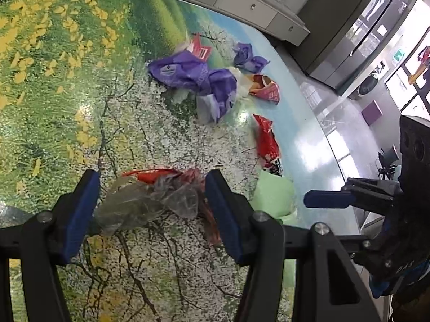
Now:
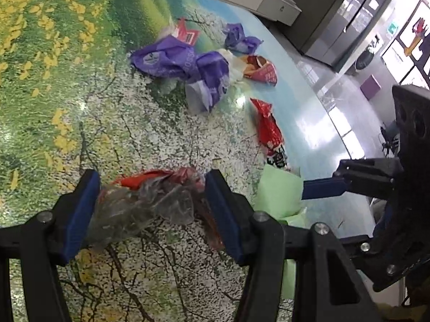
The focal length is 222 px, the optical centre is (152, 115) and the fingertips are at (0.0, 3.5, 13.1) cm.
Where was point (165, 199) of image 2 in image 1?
[174, 194]
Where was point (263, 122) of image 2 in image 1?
[263, 136]
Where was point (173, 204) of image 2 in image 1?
[181, 199]
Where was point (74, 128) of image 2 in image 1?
[94, 126]
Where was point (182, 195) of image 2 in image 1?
[189, 192]
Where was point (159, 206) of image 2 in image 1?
[169, 200]
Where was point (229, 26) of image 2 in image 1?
[240, 45]
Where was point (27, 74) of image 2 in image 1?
[52, 71]
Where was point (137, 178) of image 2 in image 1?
[152, 174]
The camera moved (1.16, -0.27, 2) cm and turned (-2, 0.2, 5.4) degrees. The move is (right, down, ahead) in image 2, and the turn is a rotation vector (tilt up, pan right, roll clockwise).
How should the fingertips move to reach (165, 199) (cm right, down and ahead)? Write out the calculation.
In image 1: (174, 194)
Lens distortion: small
With the camera's turn undone = (174, 194) rotated by (2, -0.2, -5.4) degrees = (180, 183)
Parallax in y = 183 − 199 = -16 px
Pixels from centre = 183 − 115 = 68 px
Depth = (focal length × move down − pixels from centre × move ahead) / parallax = (222 × (-0.27) − 68 × 2) / (-16) = (-59.94 − 136) / (-16) = -195.94 / (-16) = 12.2 cm
Right of the camera ≈ 0.7 cm
Down from the camera ≈ 4.9 cm
Offset = (right, down, depth) − fingertips = (0.7, 4.9, 12.2) − (0.0, 3.5, 13.1) = (0.7, 1.4, -0.9) cm
Is that point where the fingertips would close? maybe
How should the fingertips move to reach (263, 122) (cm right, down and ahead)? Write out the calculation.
In image 1: (263, 136)
Lens distortion: too large to triangulate
Depth ≈ 20.0 cm
Right of the camera ≈ 11.0 cm
Down from the camera ≈ 0.7 cm
Offset = (right, down, depth) − fingertips = (11.0, 0.7, 20.0) − (0.0, 3.5, 13.1) = (11.0, -2.8, 6.9) cm
Is that point where the fingertips would close? no
